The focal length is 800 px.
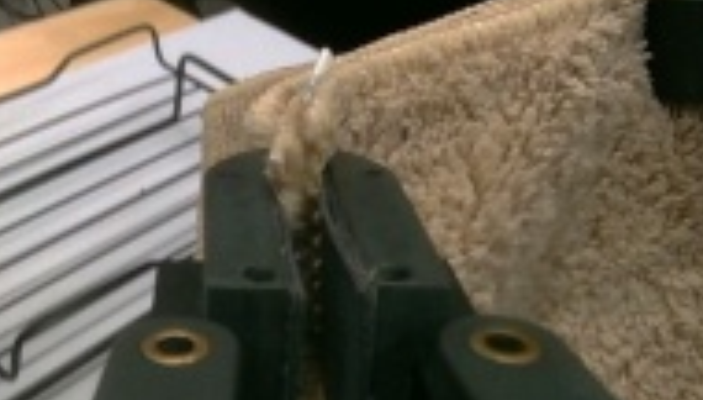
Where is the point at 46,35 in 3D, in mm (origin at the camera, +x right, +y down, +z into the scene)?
(-215, -117, 536)

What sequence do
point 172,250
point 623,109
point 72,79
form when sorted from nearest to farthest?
point 623,109, point 172,250, point 72,79

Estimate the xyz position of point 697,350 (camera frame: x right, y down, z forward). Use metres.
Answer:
(0.072, 0.032, 0.187)

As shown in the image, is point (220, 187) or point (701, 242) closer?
point (220, 187)

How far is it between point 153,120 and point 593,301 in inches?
12.88

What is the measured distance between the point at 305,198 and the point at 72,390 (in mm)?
232

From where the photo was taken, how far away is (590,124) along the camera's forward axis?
16.1 centimetres

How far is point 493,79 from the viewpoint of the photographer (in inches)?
5.43

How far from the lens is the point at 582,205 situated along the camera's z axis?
16.7 centimetres

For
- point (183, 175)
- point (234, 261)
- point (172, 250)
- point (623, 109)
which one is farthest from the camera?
point (183, 175)

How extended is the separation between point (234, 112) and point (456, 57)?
39 mm

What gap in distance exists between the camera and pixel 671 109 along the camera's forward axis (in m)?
0.17

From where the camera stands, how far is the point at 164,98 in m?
0.47

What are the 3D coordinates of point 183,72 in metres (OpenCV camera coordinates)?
(-0.104, -0.079, 0.481)

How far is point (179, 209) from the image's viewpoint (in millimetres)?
396

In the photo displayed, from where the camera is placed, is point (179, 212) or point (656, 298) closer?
point (656, 298)

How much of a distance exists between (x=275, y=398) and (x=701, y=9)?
0.12m

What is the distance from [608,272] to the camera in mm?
176

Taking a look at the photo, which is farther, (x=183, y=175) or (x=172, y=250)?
(x=183, y=175)

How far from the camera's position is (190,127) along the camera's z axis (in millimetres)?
455

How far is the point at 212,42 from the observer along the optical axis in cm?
53.9

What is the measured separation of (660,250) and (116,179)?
290 millimetres
